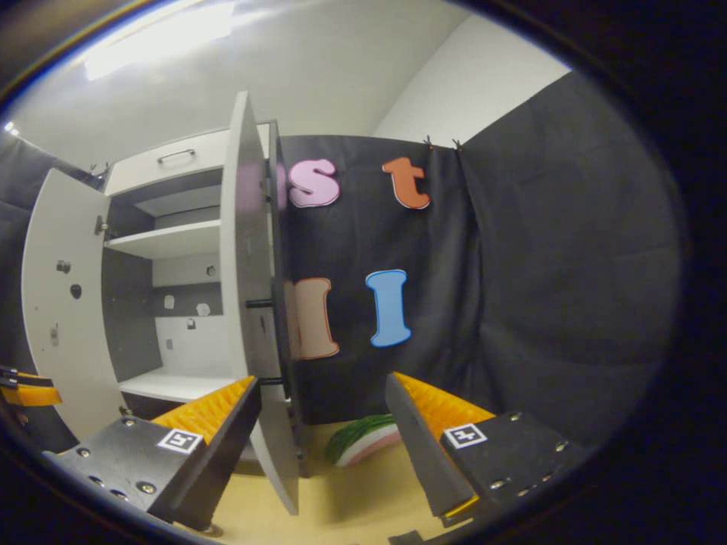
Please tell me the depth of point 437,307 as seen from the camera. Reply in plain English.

From the lens, point 437,307 is about 91.9 centimetres away.

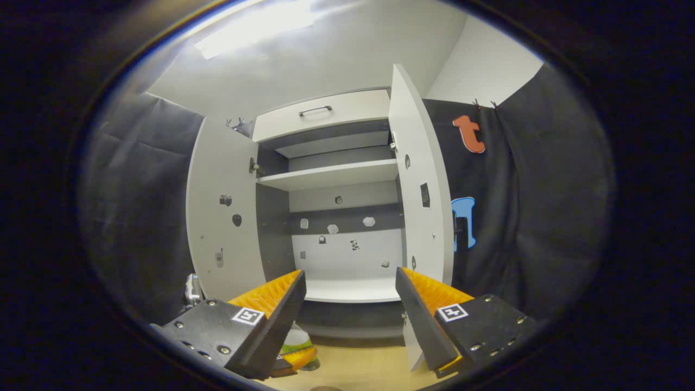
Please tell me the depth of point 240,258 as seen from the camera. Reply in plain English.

From the lens, point 240,258 is about 40.4 centimetres away.

